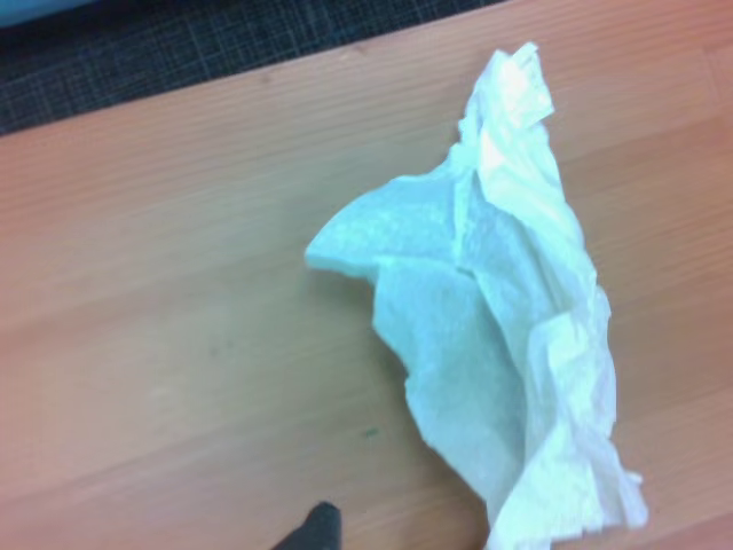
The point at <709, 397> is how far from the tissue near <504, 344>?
It's about 8.5 cm.
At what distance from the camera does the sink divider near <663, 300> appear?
I can't find the sink divider in this picture.
